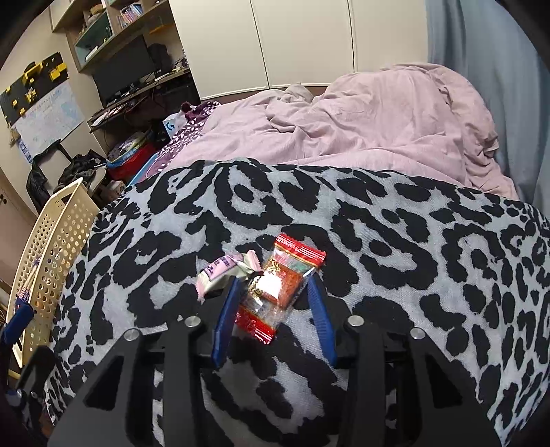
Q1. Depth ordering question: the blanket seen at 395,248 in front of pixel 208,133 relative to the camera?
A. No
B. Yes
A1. B

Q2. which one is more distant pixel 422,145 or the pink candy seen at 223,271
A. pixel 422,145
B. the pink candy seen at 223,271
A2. A

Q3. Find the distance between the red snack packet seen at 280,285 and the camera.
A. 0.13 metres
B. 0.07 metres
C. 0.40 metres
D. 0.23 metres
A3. A

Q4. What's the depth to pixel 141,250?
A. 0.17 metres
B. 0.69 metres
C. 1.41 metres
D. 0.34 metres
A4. A

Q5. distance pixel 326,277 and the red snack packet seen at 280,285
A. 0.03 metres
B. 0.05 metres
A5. A

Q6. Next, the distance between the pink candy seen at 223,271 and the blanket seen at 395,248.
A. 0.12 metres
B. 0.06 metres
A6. A

